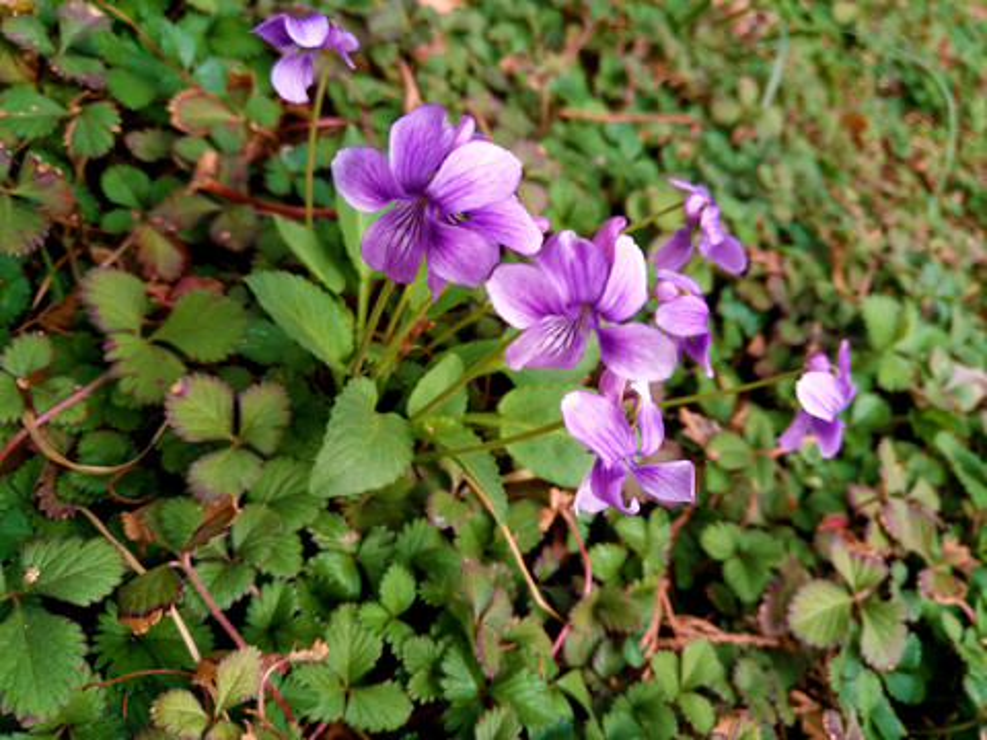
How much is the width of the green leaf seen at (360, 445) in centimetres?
1.4 centimetres
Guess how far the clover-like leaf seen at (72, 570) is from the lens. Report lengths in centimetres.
10.1 centimetres
